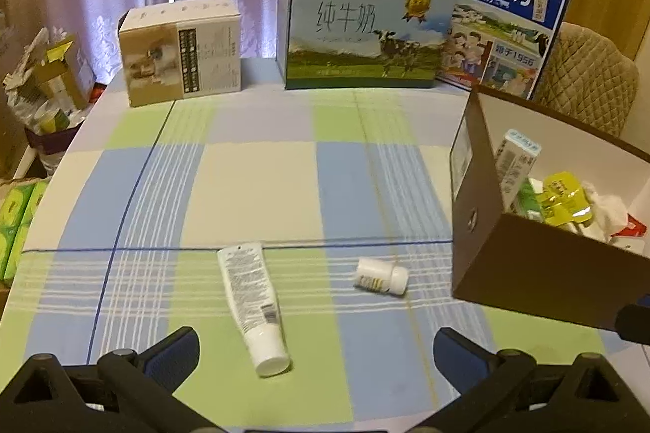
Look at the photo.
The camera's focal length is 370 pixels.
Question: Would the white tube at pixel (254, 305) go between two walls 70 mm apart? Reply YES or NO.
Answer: YES

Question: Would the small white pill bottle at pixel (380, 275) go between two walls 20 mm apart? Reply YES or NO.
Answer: NO

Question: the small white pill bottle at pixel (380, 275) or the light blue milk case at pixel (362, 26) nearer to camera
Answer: The small white pill bottle, I think.

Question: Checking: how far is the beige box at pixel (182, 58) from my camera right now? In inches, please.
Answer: The beige box at pixel (182, 58) sits about 18.8 in away.

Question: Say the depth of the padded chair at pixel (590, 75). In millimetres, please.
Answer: Roughly 650 mm.

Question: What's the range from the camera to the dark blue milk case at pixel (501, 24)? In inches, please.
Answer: Roughly 20.5 in from the viewpoint.

